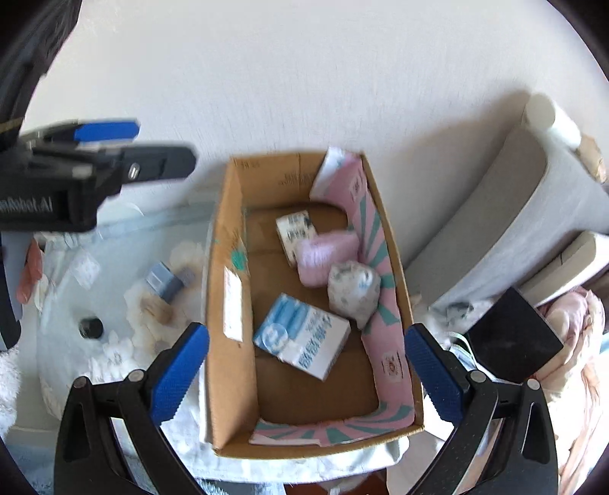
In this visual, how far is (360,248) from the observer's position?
10.34 inches

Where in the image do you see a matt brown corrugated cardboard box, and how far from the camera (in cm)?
[232, 304], 20.5 cm

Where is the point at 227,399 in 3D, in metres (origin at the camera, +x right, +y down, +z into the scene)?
(-0.062, 0.113, 0.153)

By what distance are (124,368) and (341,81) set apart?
452 mm

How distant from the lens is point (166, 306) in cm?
26.3

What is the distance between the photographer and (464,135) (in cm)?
26.8

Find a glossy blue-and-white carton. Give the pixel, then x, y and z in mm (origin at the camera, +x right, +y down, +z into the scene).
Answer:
(304, 338), at (0, 78, 215)

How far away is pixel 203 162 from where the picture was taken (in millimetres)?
280

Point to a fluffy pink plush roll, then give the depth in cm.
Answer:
(326,257), 25.1 cm

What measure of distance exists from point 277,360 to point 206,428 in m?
0.113

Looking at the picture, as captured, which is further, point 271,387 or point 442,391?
point 271,387

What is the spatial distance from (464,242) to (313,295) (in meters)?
0.301

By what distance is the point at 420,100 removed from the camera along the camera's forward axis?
22.4 centimetres

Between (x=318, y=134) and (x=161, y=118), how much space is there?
202 mm

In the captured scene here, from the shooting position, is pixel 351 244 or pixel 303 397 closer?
pixel 303 397

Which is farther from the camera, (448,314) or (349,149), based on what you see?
(448,314)

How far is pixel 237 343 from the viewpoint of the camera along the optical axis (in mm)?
197

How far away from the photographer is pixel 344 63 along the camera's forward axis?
18.3 cm

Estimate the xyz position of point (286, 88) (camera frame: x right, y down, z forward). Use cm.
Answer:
(-2.0, -18.9, 20.7)

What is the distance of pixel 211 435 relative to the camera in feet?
0.393
